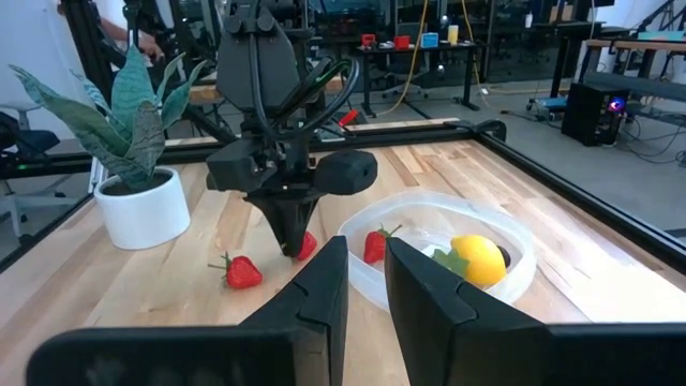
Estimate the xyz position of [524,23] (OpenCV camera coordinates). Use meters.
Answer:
(2.020, -1.872, 3.814)

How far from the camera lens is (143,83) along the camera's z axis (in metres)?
0.449

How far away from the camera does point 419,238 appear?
419mm

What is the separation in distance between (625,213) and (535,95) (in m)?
4.393

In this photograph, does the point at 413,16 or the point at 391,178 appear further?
the point at 413,16

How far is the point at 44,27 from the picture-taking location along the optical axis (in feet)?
9.459

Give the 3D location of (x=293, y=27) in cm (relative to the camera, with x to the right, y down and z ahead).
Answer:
(-4.4, -14.8, 31.1)

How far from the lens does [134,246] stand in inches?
16.82

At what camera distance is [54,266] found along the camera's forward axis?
0.404 m

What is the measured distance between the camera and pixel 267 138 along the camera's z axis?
0.306 m

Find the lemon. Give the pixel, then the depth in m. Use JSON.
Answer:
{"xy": [479, 258], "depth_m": 0.317}

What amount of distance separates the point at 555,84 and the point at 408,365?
4402 mm

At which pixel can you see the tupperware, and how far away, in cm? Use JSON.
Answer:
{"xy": [424, 220], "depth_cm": 43.0}

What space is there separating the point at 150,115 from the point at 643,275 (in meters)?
0.538

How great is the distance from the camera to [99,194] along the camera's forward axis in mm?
413

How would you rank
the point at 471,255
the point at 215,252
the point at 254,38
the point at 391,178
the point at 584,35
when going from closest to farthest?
1. the point at 254,38
2. the point at 471,255
3. the point at 215,252
4. the point at 391,178
5. the point at 584,35

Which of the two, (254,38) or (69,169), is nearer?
(254,38)

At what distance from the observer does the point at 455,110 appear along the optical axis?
3.798 metres

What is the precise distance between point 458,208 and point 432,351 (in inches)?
13.66
